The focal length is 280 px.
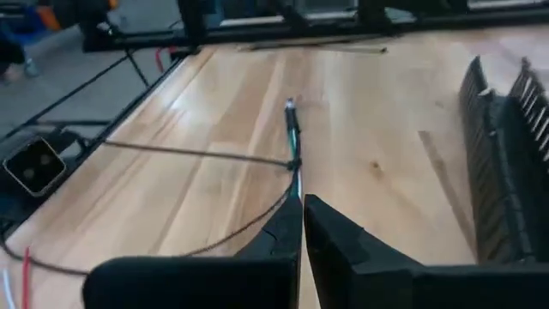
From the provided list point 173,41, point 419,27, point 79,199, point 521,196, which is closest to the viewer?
point 521,196

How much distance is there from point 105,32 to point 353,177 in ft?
2.174

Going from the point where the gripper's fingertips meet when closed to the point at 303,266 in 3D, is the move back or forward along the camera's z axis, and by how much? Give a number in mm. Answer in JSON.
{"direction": "forward", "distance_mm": 81}

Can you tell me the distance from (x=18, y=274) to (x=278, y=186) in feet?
0.687

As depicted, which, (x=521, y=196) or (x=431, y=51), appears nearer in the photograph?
(x=521, y=196)

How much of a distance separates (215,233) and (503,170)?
206 millimetres

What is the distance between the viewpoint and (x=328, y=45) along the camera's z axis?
516 millimetres

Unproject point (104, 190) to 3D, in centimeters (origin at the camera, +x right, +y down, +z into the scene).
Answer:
(-16.8, 3.4, 27.0)

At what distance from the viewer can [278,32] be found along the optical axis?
1.855 ft

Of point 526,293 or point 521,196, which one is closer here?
point 526,293

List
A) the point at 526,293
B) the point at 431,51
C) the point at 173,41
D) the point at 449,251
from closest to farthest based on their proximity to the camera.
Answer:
the point at 526,293, the point at 449,251, the point at 431,51, the point at 173,41

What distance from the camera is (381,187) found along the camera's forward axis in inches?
9.37

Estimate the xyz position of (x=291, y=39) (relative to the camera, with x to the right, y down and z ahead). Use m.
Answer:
(0.032, -0.238, 0.566)

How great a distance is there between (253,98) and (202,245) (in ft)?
0.758

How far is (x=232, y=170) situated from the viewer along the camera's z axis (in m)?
0.274

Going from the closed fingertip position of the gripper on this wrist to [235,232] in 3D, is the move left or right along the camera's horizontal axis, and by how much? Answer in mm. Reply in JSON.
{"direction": "left", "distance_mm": 42}

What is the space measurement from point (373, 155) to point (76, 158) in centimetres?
32.3

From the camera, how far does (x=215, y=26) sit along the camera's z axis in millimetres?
622

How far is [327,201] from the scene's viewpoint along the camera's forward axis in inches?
9.14

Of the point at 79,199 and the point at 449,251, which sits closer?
the point at 449,251

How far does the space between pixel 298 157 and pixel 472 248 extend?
0.498ft

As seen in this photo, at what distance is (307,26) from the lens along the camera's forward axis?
21.63 inches

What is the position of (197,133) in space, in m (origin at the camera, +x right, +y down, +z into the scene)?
(-0.093, -0.026, 0.333)

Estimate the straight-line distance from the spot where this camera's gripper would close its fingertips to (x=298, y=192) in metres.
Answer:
0.129

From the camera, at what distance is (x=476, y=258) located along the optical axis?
182mm

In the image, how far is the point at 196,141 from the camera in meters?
0.320

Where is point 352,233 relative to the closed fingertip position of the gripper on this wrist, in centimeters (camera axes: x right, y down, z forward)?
(0.9, 0.2, -3.8)
